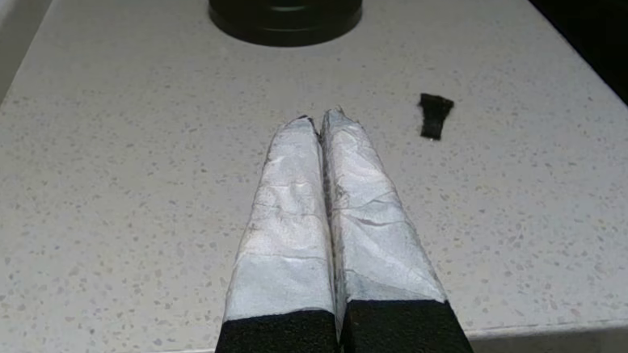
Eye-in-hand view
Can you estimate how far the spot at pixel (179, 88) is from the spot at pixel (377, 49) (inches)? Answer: ~6.6 inches
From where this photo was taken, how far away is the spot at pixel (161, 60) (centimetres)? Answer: ~41.7 centimetres
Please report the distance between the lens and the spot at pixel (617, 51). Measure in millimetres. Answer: ~448 millimetres
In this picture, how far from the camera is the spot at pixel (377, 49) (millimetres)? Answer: ~443 millimetres
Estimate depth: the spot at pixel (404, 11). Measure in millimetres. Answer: ~491 millimetres
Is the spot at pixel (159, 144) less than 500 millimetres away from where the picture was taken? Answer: yes
